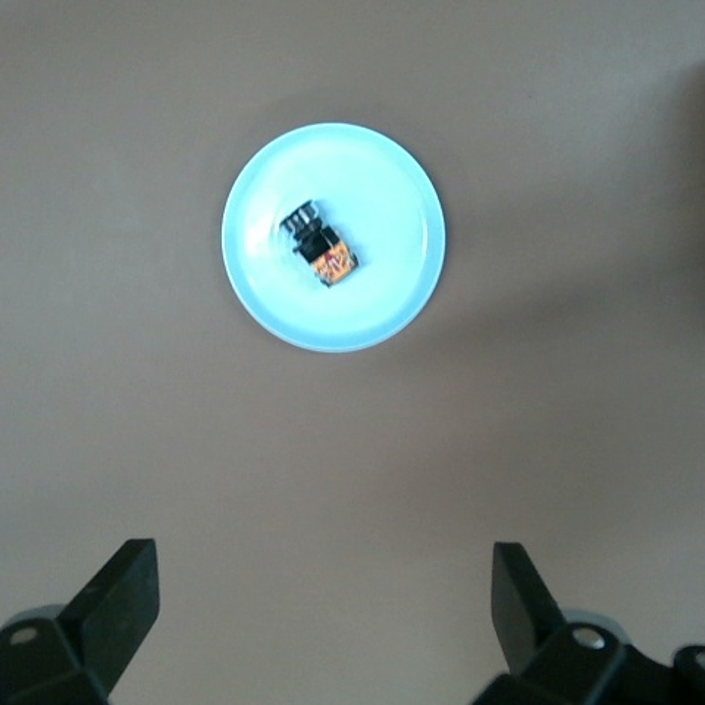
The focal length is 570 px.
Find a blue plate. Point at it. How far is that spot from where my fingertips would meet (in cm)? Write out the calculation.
Where the fingertips would meet: at (324, 574), depth: about 16.4 cm
Blue plate: at (385, 193), depth: about 47.5 cm
Ahead = object depth - fingertip depth = 47.5 - 16.4 = 31.1 cm
Right of the fingertips: about 3.2 cm
Down from the fingertips: about -20.1 cm
Distance = sqrt(ahead^2 + right^2 + down^2) = sqrt(31.1^2 + 3.2^2 + (-20.1)^2) = 37.2 cm
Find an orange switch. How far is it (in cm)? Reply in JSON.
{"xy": [322, 250], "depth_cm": 45.9}
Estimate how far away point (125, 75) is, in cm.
46.1
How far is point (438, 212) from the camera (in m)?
0.472
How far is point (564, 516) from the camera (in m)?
0.547
